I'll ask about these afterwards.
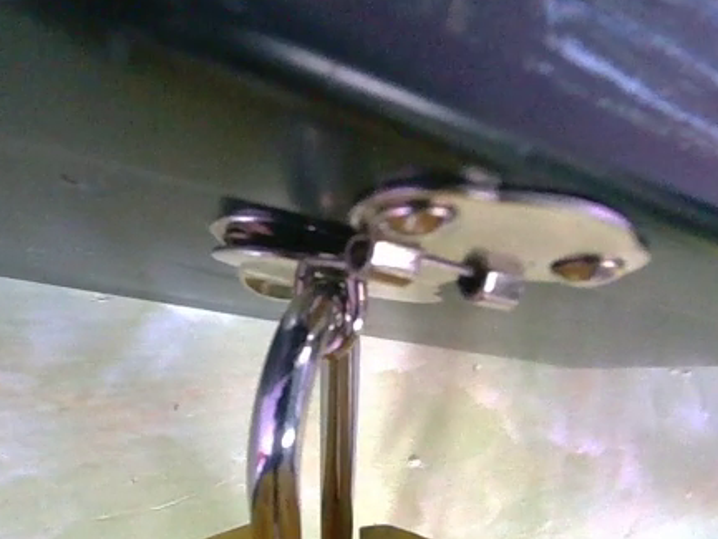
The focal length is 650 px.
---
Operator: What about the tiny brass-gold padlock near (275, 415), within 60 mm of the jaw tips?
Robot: Yes.
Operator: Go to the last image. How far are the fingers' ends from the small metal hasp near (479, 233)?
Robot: 61 mm from the fingertips.
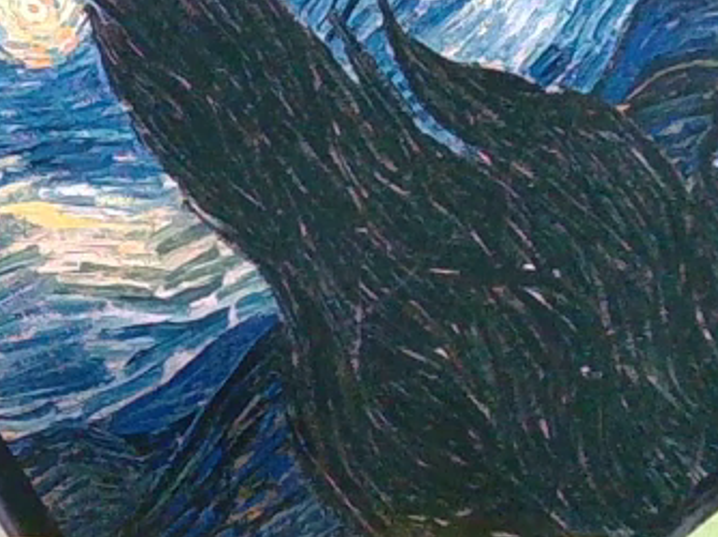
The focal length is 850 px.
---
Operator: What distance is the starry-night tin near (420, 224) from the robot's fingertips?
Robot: Distance is 39 mm.
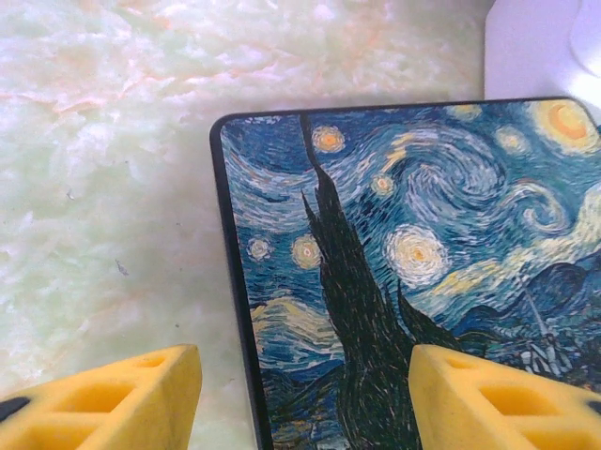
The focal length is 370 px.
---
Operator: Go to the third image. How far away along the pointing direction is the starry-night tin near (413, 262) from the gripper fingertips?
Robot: The starry-night tin near (413, 262) is 74 mm ahead.
